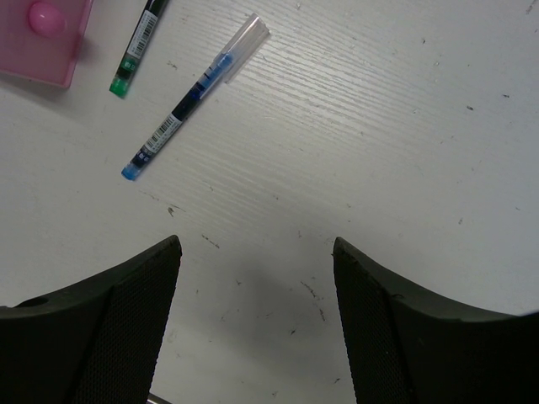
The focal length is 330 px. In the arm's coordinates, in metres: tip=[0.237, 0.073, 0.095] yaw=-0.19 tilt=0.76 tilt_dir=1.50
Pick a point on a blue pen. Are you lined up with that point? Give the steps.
Blue pen: pixel (253, 33)
Where the gripper would land, going straight down: (274, 213)
Offset right in the image ≈ -0.015 m
Offset up in the image ≈ 0.120 m
Image right, in the arm's axes = (cos(yaw), sin(yaw)) = (cos(-0.19), sin(-0.19)) = (0.982, -0.189)
Image up, in the arm's axes = (-sin(yaw), cos(yaw)) = (0.189, 0.982)
Move = offset right × image right + offset up × image up = -0.015 × (0.982, -0.189) + 0.120 × (0.189, 0.982) = (0.008, 0.121) m
New position = tip + move = (0.237, 0.073) + (0.008, 0.121) = (0.245, 0.194) m
Length of the move = √(0.008² + 0.121²) = 0.121 m
Lined up (within 0.02 m)? 0.121 ≥ 0.02, so no
